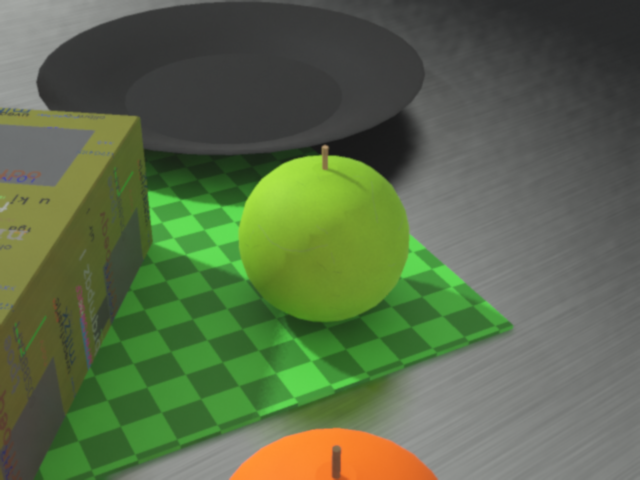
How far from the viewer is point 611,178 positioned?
1.784ft

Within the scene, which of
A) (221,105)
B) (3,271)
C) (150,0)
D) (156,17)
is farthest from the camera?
(150,0)

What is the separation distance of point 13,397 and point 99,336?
0.282 ft

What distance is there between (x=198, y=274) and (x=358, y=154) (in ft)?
0.494

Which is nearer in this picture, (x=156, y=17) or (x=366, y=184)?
(x=366, y=184)

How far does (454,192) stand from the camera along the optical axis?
1.736ft

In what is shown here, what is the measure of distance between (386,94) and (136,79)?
170 millimetres

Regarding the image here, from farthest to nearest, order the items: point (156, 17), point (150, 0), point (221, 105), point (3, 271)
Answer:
point (150, 0), point (156, 17), point (221, 105), point (3, 271)

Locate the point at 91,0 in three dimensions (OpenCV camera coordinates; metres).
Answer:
(-0.188, -0.197, 0.789)

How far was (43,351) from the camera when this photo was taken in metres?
0.347

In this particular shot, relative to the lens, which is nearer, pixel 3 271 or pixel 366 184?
pixel 3 271

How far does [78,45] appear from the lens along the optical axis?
0.642 m

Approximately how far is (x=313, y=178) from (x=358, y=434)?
0.475 feet

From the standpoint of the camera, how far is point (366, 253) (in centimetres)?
38.9

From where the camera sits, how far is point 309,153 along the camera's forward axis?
562 millimetres

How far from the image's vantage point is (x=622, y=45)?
71.5 cm

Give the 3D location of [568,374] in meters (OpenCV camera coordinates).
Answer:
(0.104, 0.056, 0.402)

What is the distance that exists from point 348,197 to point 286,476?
0.156 meters

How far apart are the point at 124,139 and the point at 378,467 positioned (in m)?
0.218

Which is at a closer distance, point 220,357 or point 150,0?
point 220,357

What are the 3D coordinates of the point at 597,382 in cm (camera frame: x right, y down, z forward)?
(11.5, 5.9, 39.8)

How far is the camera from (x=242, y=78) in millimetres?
643

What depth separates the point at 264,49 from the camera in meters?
0.681
